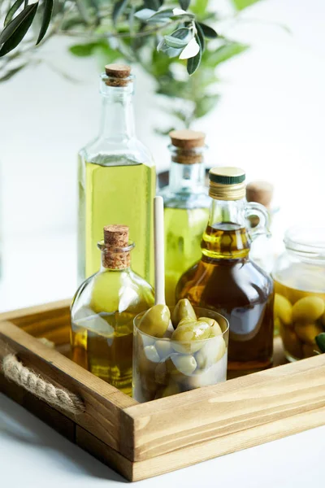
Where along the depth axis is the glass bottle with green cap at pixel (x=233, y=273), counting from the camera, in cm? 96.1cm.
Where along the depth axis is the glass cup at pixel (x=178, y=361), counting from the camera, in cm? 87.5cm.
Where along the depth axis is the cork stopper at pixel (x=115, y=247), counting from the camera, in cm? 92.7cm.
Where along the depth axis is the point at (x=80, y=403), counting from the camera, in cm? 89.5cm.
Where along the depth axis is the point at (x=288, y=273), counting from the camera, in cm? 104.2cm.
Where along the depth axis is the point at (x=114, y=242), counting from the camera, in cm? 92.4cm.
